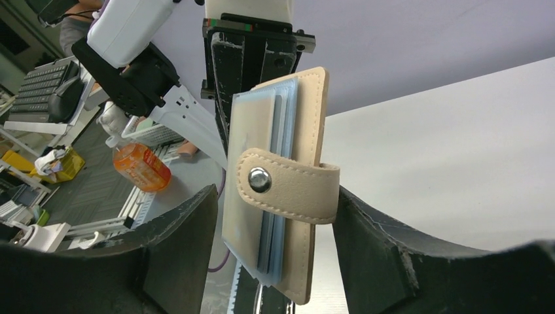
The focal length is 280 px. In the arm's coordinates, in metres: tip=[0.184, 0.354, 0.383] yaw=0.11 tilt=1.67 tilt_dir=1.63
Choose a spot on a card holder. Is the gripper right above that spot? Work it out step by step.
Card holder: pixel (301, 195)
Spot straight below the gripper: below the image
Offset right in the image ~ 0.021 m
Offset up in the image ~ -0.026 m (measured parallel to the ground, though from here the point appears above the landing spot)
Image right, in the arm's axes = (cos(yaw), sin(yaw)) = (cos(0.11), sin(0.11)) = (0.994, 0.110)
Image up, in the arm's axes = (-sin(yaw), cos(yaw)) = (-0.110, 0.994)
Move = offset right * image right + offset up * image up = 0.021 * (0.994, 0.110) + (-0.026) * (-0.110, 0.994) = (0.024, -0.024) m
Goal = tip + move = (0.184, 0.354) + (0.024, -0.024) = (0.208, 0.330) m
Length of the move = sqrt(0.024**2 + (-0.024)**2) = 0.034 m
Lined up (within 0.02 m)? 0.034 >= 0.02, so no
